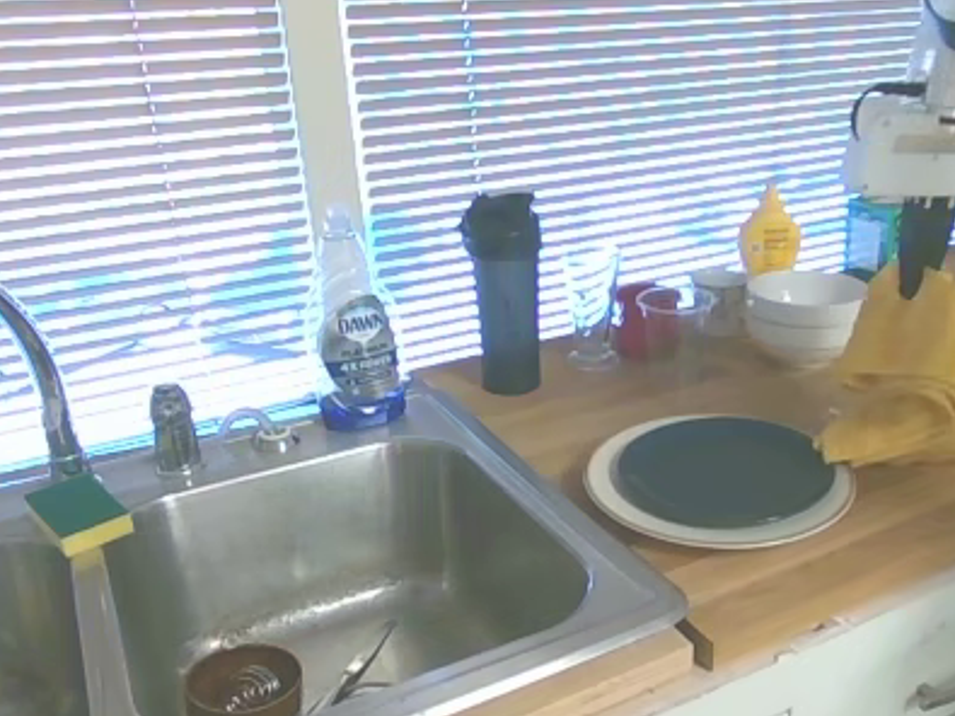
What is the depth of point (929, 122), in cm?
84.8
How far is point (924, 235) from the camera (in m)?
0.90
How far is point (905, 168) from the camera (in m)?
0.86
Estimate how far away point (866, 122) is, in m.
0.84
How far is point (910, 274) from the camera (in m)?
0.92
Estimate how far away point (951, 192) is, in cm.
89.7
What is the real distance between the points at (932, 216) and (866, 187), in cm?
8.9
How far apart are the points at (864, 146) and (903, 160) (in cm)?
4.3
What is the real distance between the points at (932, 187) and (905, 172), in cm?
3.5
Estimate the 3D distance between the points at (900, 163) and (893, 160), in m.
0.008
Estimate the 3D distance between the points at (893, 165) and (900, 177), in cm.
1.5
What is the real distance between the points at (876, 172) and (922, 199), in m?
0.07
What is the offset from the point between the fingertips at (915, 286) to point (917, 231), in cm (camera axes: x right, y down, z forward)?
-1.2, -4.7, -3.8
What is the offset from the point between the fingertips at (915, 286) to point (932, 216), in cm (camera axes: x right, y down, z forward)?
0.1, -6.0, -3.9
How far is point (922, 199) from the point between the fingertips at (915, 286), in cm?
9.0
